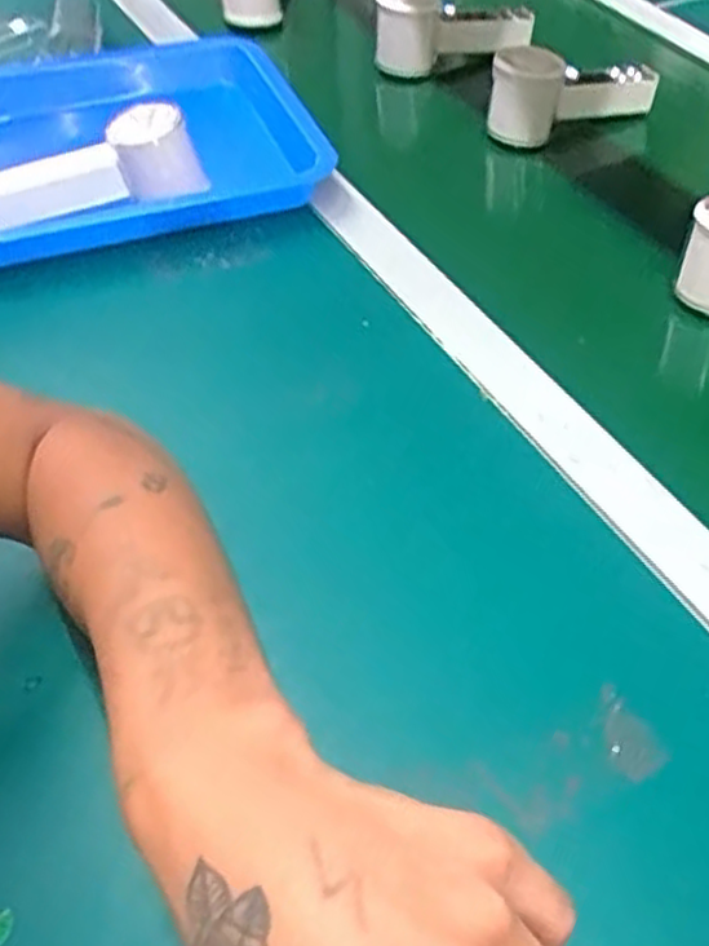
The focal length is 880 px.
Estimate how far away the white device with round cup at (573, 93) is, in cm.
72.9
